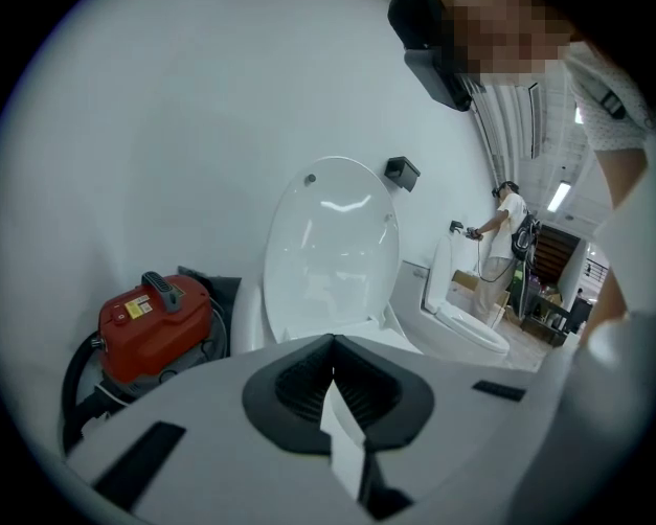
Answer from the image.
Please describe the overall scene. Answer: A wide-angle camera looks over a light grey gripper towards a white toilet against a plain white wall, with a red and grey machine to its left. A person is partly visible close by on the right, and another person wearing a backpack stands by a second toilet further back. The space beyond is brightly lit and contains boxes and other items.
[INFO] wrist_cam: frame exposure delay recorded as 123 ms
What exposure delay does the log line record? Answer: 123 ms
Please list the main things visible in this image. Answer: The image shows white toilets, a red and grey machine with a black hose, black wall-mounted fixtures, a gripper, and two people.
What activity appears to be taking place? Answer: People appear to be recording demonstrations of a toilet-related task with hand-held grippers.
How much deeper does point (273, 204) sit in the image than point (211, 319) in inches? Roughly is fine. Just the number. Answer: 9
